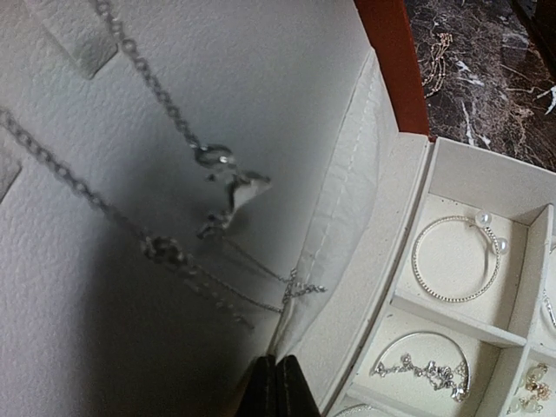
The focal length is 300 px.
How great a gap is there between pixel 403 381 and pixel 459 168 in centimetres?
12.4

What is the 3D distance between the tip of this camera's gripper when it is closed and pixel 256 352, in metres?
0.011

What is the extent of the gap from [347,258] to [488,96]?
23.2cm

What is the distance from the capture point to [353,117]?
0.108m

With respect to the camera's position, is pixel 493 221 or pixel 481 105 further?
pixel 481 105

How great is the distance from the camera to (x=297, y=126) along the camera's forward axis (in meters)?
0.087

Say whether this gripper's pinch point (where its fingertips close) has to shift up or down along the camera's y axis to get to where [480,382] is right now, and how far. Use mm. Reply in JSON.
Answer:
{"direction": "down", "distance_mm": 40}

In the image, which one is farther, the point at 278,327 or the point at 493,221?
the point at 493,221

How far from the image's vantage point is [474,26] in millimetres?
261

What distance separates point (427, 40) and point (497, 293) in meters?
0.283

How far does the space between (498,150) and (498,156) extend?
87 mm

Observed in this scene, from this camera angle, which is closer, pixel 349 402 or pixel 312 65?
pixel 312 65

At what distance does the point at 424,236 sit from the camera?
0.534 ft

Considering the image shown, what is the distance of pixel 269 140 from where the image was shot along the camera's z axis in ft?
0.261

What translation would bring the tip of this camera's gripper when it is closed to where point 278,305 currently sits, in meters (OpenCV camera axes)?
(0.000, -0.023, 0.001)

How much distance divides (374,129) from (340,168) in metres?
0.030

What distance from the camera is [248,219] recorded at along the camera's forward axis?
0.079 meters

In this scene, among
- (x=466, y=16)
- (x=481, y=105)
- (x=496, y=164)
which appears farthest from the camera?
(x=466, y=16)

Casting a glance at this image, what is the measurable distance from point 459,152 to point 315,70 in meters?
0.103

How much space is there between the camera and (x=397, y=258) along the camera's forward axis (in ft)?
0.376

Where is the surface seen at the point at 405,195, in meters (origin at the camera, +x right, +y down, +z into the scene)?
(0.060, -0.006, 0.123)

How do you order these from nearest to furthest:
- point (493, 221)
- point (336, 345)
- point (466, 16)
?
point (336, 345) < point (493, 221) < point (466, 16)

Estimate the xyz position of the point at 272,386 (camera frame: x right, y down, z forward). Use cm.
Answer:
(0.1, 4.9, 7.3)

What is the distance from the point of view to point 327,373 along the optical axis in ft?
0.341

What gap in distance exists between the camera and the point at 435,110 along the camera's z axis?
0.731ft

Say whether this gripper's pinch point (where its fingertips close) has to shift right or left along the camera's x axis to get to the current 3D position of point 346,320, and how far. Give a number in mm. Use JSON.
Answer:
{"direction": "right", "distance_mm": 28}

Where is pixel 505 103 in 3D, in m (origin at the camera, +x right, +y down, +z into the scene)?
(0.214, -0.096, 0.201)
